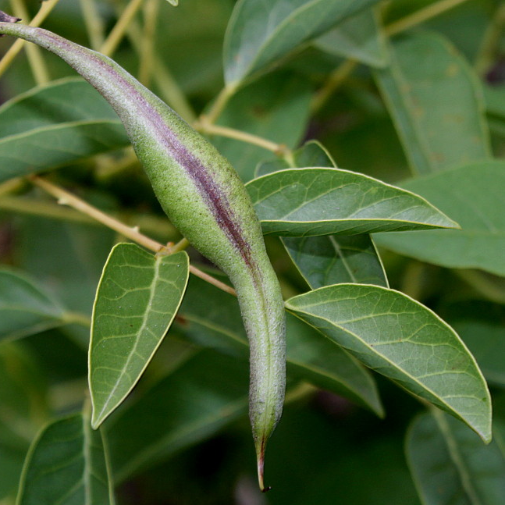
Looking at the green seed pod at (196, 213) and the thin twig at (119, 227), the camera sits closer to the green seed pod.
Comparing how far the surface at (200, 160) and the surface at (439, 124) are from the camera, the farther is the surface at (439, 124).
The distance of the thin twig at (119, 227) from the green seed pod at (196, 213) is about 0.04m.
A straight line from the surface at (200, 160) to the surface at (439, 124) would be 0.12m long.
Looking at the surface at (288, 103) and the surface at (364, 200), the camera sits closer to the surface at (364, 200).
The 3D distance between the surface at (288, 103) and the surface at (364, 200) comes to 0.11m.
